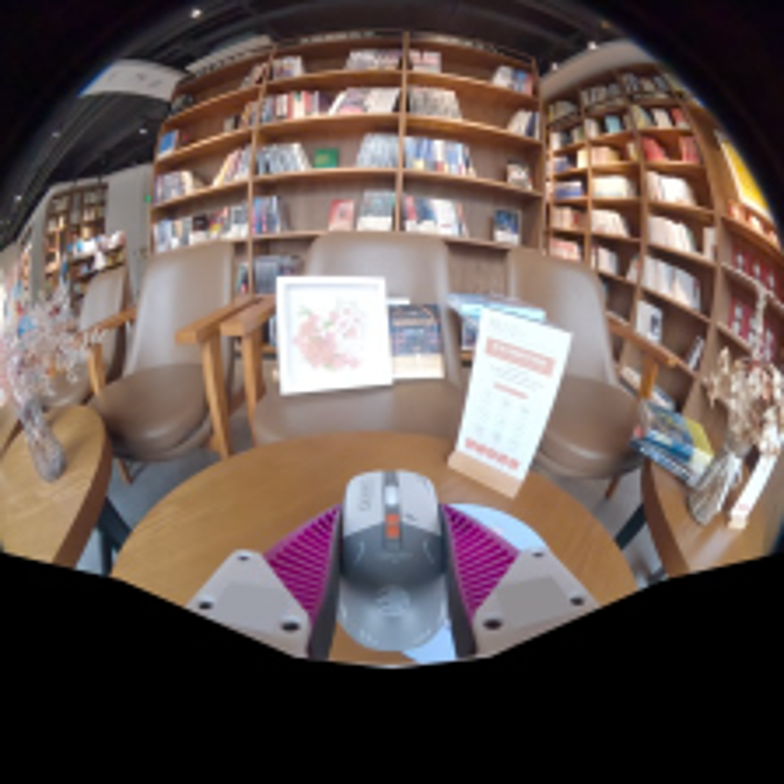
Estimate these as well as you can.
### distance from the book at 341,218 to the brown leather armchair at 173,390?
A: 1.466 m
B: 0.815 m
A

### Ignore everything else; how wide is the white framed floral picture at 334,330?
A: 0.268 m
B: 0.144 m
A

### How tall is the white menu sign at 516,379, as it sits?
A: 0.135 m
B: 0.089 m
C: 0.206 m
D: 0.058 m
C

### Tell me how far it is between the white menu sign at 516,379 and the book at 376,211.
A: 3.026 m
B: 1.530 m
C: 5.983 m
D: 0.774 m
B

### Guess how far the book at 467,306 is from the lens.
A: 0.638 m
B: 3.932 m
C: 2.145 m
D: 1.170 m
A

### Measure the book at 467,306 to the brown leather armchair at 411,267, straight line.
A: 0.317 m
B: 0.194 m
A

